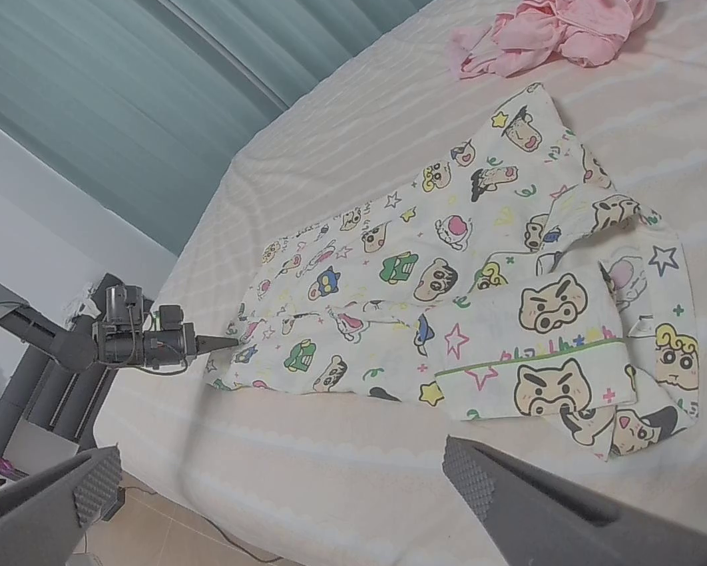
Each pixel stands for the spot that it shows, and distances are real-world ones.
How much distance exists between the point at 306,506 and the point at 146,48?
1967mm

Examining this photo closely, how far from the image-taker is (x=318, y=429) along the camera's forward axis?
35.2cm

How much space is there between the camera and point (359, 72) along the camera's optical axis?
40.10 inches

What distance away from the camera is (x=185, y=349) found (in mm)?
456

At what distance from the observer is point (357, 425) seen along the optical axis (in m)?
0.326

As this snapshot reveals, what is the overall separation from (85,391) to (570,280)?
253.5 cm

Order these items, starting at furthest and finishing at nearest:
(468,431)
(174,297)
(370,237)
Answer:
(174,297)
(370,237)
(468,431)

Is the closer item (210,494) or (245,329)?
(210,494)

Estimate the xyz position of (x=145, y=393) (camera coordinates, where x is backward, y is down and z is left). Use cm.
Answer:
(-69.3, 26.9, 48.0)

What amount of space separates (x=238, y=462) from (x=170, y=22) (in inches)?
71.34

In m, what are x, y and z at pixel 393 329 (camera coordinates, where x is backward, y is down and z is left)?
(-0.359, 0.048, -0.041)

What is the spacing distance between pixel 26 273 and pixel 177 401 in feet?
7.093

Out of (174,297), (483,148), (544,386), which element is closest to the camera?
(544,386)

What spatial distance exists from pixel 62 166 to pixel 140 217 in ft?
2.355

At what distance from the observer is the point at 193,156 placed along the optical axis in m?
1.834

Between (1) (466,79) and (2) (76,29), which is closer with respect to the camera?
(1) (466,79)

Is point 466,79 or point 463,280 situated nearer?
point 463,280

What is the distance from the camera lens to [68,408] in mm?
1648

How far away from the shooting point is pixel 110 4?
1.089 metres

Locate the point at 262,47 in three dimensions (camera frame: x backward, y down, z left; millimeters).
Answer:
(-1361, -1092, 372)

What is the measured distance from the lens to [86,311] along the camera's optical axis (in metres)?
1.920

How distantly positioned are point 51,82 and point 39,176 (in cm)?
78.0

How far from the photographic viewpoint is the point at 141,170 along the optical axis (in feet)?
6.245
